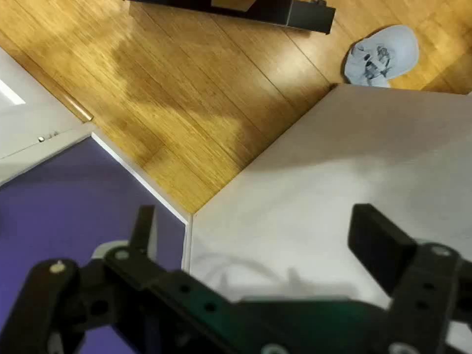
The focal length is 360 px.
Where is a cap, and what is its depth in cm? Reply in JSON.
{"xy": [384, 56], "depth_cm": 86.8}
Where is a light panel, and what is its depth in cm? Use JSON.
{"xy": [310, 207], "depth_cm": 64.5}
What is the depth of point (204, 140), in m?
1.015
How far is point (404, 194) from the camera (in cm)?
49.1
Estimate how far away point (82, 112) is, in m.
1.004
